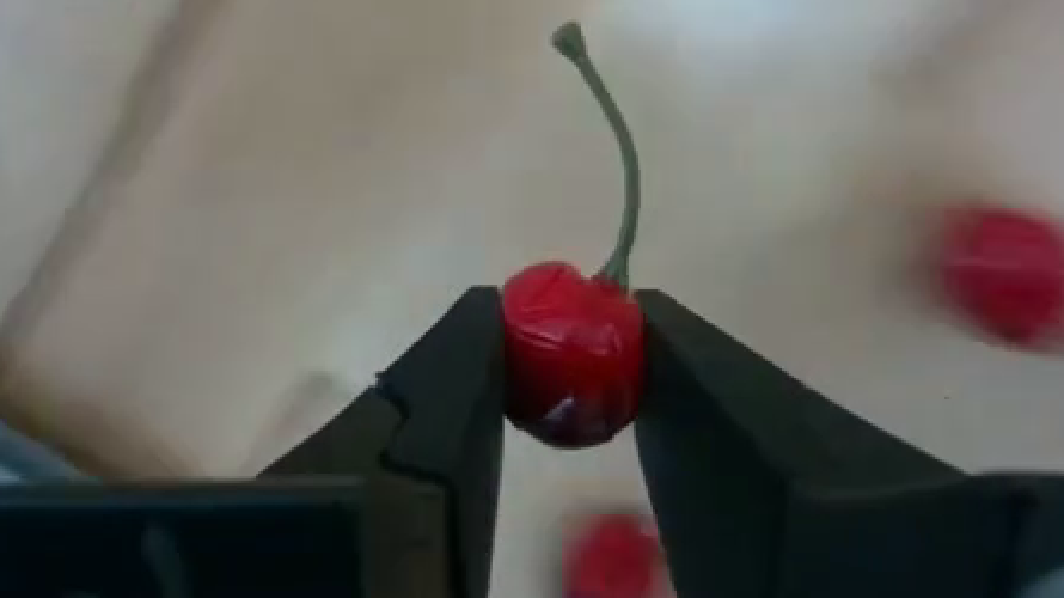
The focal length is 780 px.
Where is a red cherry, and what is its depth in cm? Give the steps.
Pixel: (1007, 254)
Edge pixels: (996, 334), (1026, 214)
Span in pixels = sqrt((1026 - 996)^2 + (334 - 214)^2) = 124 px
Physical span: about 1.9 cm
Depth = focal length * physical span / span in pixels = 780 * 1.9 / 124 = 12.0 cm
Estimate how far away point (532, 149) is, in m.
0.126
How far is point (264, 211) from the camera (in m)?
0.129
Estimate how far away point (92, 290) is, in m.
0.134
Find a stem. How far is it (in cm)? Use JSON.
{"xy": [567, 39], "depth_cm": 12.1}
